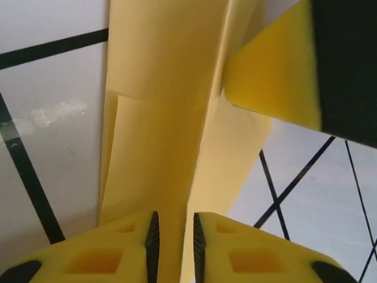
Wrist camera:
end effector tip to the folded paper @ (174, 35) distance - 7.0 cm
